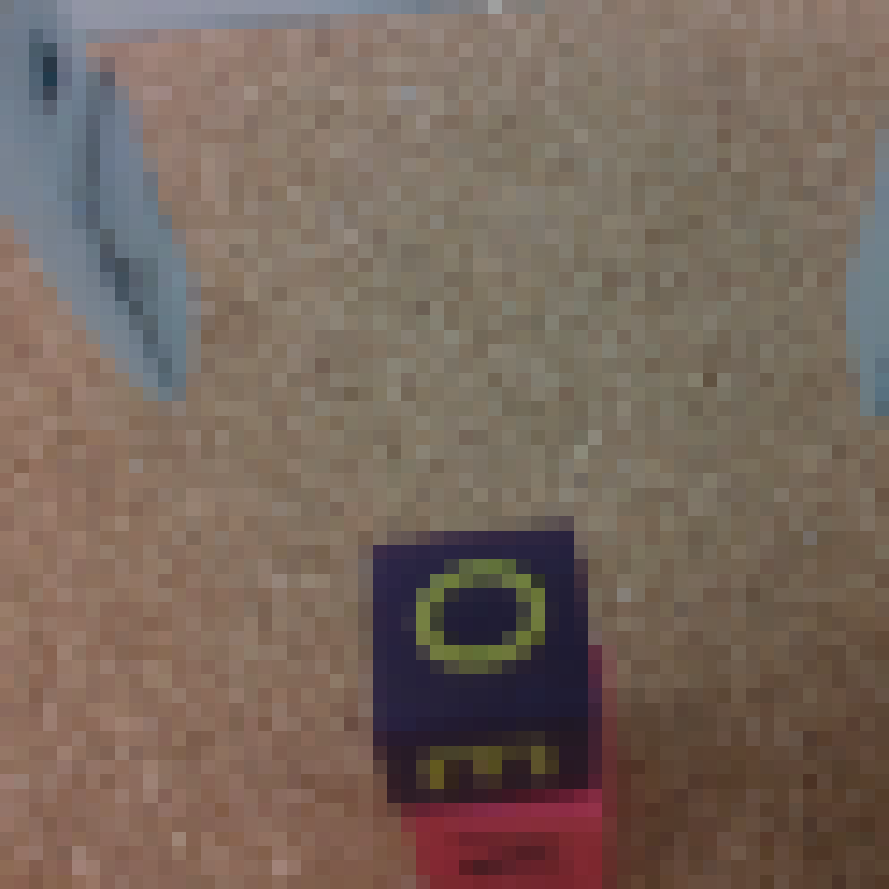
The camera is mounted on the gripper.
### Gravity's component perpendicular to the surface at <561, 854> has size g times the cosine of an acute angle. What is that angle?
about 88°

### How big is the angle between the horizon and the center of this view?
about 55°

